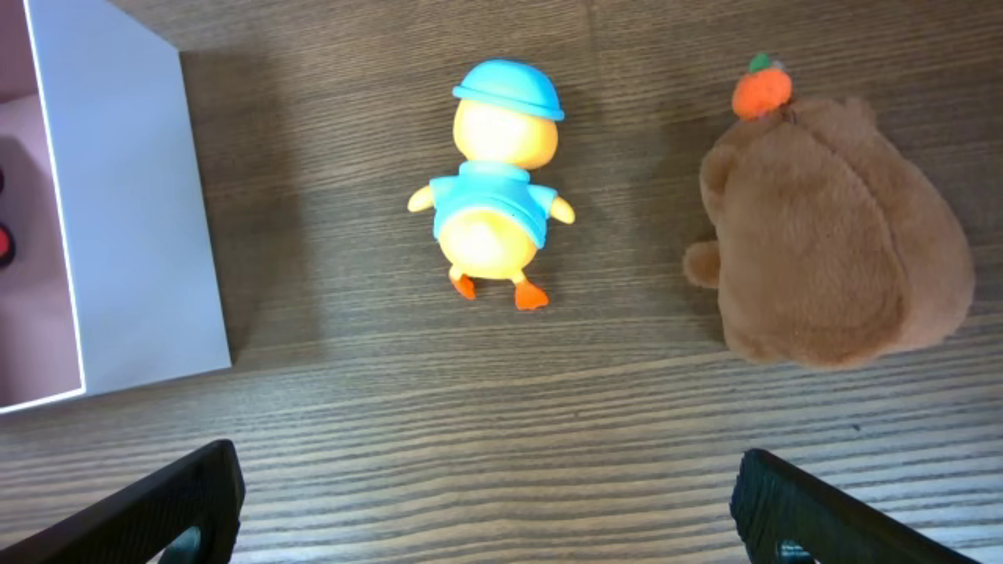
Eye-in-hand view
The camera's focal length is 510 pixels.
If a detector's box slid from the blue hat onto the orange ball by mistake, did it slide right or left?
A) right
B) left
A
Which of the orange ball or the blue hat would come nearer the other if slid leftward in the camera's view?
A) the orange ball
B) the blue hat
A
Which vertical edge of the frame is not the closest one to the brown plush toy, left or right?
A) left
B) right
A
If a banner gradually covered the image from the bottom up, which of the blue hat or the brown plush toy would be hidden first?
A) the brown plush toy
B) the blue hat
A
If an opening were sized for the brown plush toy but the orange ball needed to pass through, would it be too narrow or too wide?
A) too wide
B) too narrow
A
